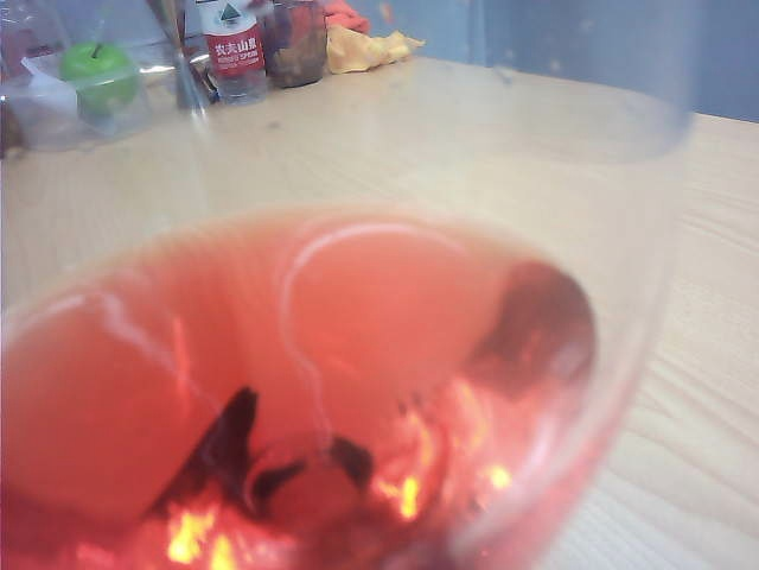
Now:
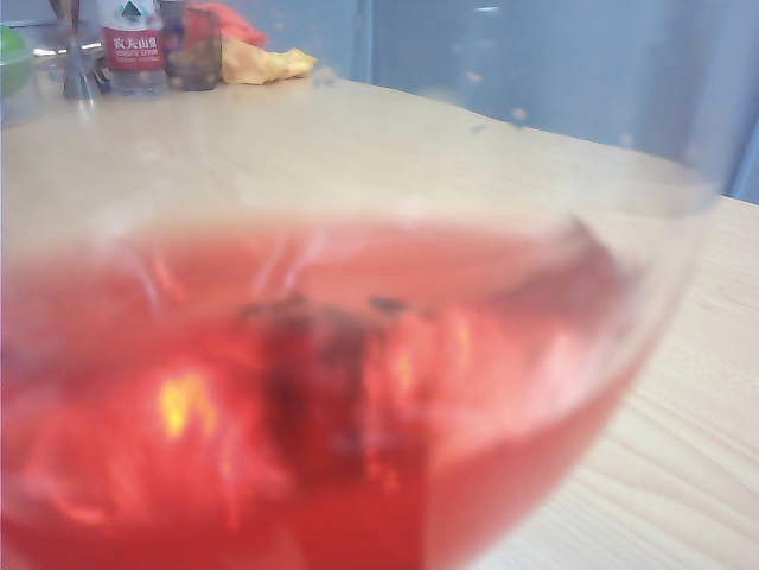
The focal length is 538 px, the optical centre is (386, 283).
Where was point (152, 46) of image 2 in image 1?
[251, 48]
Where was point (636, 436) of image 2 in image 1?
[711, 449]
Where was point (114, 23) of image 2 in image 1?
[215, 29]
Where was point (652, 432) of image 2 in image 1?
[734, 445]
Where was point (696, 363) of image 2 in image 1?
out of view
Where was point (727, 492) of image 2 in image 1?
out of view
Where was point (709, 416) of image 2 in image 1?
out of view
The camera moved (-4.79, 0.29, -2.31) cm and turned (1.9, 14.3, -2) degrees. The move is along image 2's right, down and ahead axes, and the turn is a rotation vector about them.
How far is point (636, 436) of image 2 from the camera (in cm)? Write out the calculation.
Match in image 1: (711, 449)
Lens distortion: small
With the camera's turn undone = (711, 449) rotated by (-1.9, -14.3, 2) degrees = (546, 458)
Parallax in x = 546 - 636 = -90 px
Pixels from centre = 546 - 386 = 160 px
Depth = (focal length * move right - pixels from centre * move ahead) / parallax = (538 * (-4.79) - 160 * (-2.31)) / (-90) = (-2577.02 - (-369.6)) / (-90) = -2207.42 / (-90) = 24.5 cm
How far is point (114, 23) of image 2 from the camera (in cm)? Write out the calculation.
Match in image 1: (215, 29)
Lens distortion: small
With the camera's turn undone = (215, 29) rotated by (-1.9, -14.3, 2) degrees = (65, 13)
Parallax in x = 65 - 114 = -49 px
Pixels from centre = 65 - 386 = -321 px
Depth = (focal length * move right - pixels from centre * move ahead) / parallax = (538 * (-4.79) - (-321) * (-2.31)) / (-49) = (-2577.02 - 741.51) / (-49) = -3318.53 / (-49) = 67.7 cm
